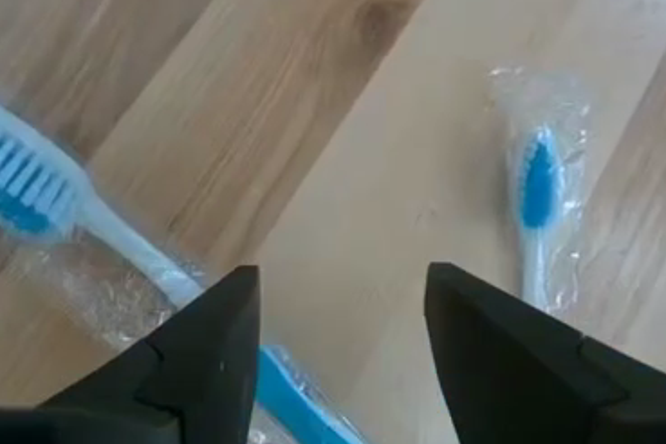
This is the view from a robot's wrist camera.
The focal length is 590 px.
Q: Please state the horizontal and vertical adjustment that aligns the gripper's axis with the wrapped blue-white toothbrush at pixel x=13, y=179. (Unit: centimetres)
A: 6.3 centimeters to the left and 1.9 centimeters up
